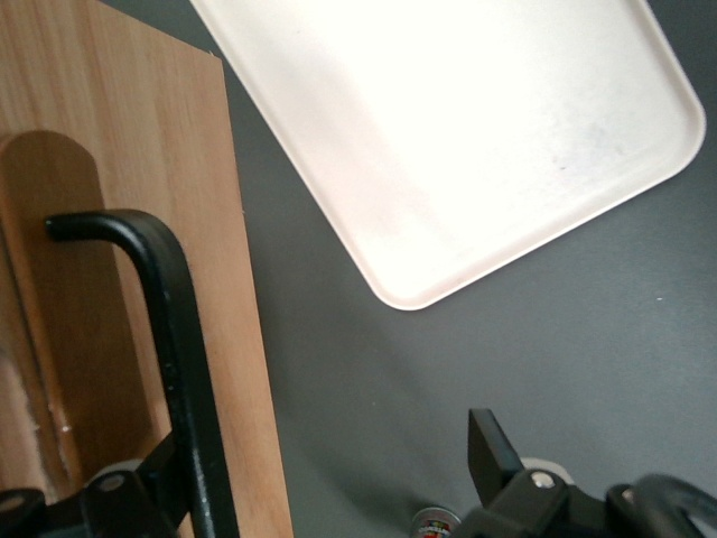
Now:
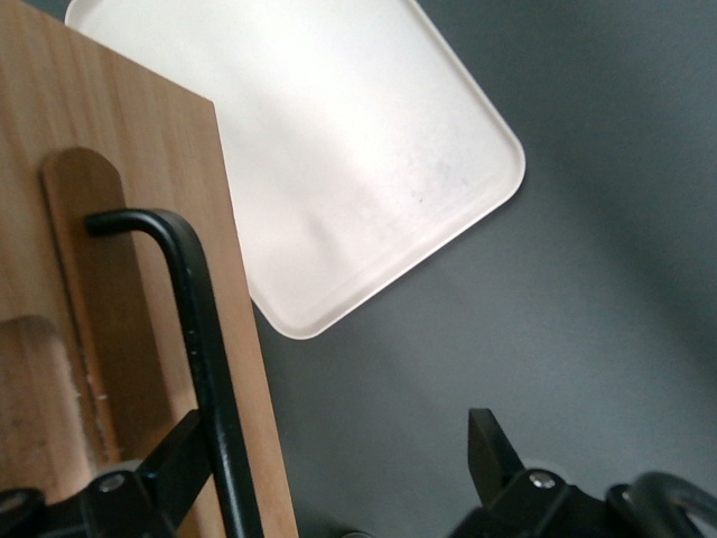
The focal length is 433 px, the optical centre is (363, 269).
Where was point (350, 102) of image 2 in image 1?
[494, 45]
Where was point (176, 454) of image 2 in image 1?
on the gripper
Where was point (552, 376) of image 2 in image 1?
[684, 373]
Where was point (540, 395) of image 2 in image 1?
[666, 392]
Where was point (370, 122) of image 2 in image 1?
[515, 71]
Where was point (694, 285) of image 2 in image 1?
out of view
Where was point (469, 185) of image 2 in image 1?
[625, 154]
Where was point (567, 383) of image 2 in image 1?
[700, 383]
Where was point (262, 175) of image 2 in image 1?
[378, 125]
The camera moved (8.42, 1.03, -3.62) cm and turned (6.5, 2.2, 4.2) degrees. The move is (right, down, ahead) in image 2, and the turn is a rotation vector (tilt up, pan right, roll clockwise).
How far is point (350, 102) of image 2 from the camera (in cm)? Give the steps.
Match in image 1: (494, 45)
Lens distortion: small
With the camera's turn undone = (494, 45) rotated by (-6.5, -2.2, -4.2) degrees = (456, 98)
Shift in x = 456 - 350 = 106 px
Pixels from centre = 456 - 363 = 93 px
Depth = (focal length * move right - pixels from centre * move ahead) / shift = (433 * 8.42 - 93 * (-3.62)) / 106 = (3645.86 - (-336.66)) / 106 = 3982.52 / 106 = 37.6 cm
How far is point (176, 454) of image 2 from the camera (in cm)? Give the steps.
Match in image 1: it moves with the camera, so can't triangulate
Estimated depth ≈ 11.5 cm
